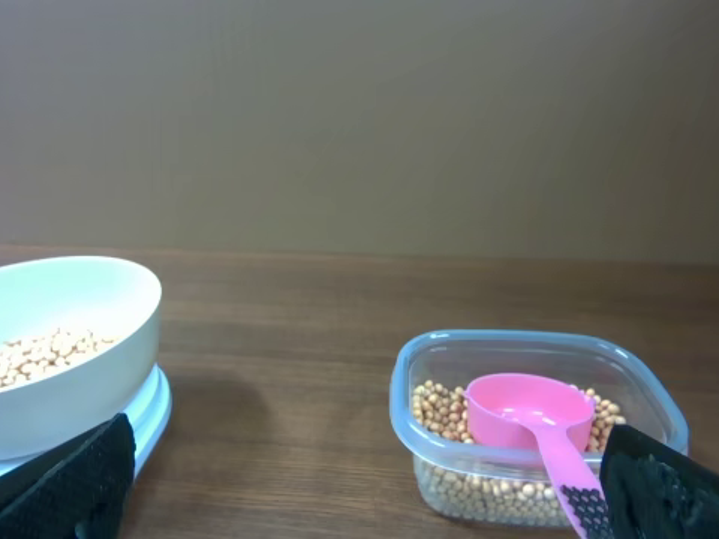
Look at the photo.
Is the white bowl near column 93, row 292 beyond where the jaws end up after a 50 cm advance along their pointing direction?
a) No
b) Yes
a
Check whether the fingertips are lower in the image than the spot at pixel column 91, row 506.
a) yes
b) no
b
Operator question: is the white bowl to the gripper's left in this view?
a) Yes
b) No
a
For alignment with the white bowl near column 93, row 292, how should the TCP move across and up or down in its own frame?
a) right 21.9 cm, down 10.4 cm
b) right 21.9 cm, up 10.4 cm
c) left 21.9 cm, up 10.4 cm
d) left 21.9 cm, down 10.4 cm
d
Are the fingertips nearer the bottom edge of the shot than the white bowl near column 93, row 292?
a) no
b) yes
b
